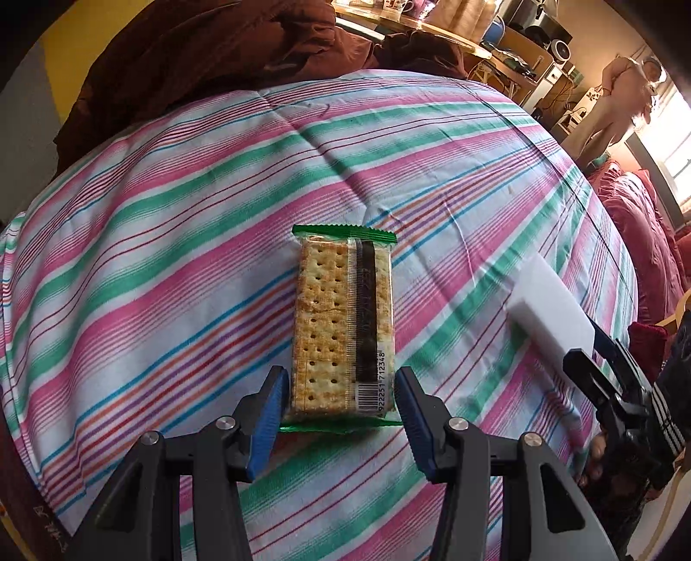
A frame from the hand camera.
Q: Which one is more in the foreground, the spot at pixel column 354, row 287 or the spot at pixel column 411, row 242?
A: spot at pixel column 354, row 287
Q: How far does the camera sit from the sponge at column 548, row 311, in centimetres?
A: 14.8
Q: If I drew a straight line from the spot at pixel column 228, row 341 to the striped tablecloth at column 173, row 242, how long would it be, in centimetres?
A: 7.3
Q: Estimate, in the real 3D scene, the distance from the spot at pixel column 354, row 287 to the sponge at column 548, row 311. (Unit: centimetres)
A: 14.6
Q: Of the spot at pixel column 425, row 84 and the spot at pixel column 448, row 369, which lies nearer to the camera?
A: spot at pixel column 448, row 369
Q: depth check: the spot at pixel column 122, row 309 vs the striped tablecloth at column 173, row 242, which is farther
A: striped tablecloth at column 173, row 242
Q: Depth estimate for the spot at pixel column 446, row 177, please. (Unit: centimetres)
A: 20.1
Q: Camera-to-spot at pixel column 228, row 341 range, in centimetres?
A: 12.7
